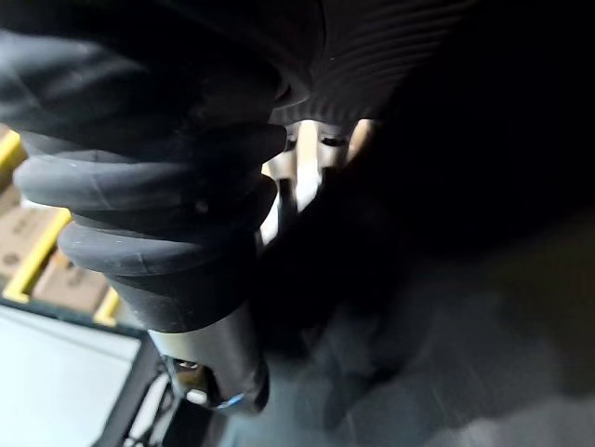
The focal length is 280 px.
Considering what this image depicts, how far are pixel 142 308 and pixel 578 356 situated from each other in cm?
13.5

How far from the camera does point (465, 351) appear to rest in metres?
0.109

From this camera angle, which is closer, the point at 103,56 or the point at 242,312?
the point at 103,56

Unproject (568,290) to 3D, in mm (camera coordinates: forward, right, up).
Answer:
(101, 101, -20)

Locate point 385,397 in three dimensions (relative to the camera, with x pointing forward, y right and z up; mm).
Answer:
(113, 38, -66)

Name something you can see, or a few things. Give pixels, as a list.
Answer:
- dark housing [446, 186]

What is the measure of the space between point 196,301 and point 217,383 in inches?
1.15

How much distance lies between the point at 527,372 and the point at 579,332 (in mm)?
21

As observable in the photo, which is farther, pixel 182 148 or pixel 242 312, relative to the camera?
pixel 242 312

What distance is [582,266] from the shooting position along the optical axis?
100mm

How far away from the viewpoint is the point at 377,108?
4.23 inches

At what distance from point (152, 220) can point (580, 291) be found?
14.0 centimetres

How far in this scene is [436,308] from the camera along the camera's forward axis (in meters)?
0.118

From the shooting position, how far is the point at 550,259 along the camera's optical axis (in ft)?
0.370

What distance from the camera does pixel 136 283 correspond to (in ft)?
0.203

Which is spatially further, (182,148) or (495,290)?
(495,290)

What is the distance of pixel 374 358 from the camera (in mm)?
119

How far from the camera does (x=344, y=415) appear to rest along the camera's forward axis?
11.7 centimetres
